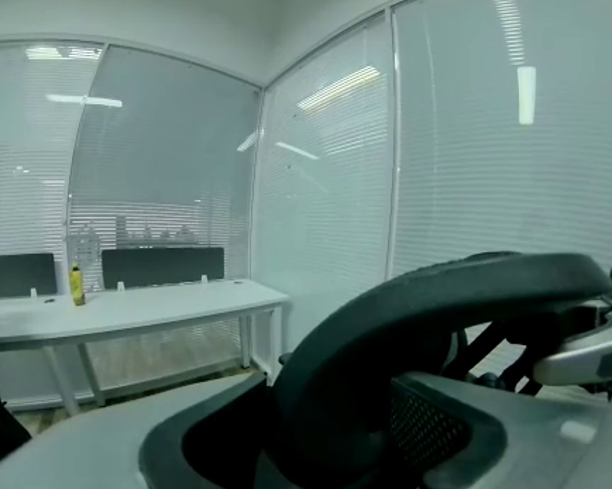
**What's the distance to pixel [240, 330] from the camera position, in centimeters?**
approximately 171.9 centimeters

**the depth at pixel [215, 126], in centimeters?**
approximately 153.7 centimeters

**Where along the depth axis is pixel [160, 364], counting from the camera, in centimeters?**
approximately 133.8 centimeters

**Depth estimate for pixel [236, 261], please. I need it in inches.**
approximately 66.7 inches

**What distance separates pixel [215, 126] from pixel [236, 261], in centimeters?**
approximately 107.9 centimeters

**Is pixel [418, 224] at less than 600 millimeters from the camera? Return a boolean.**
false

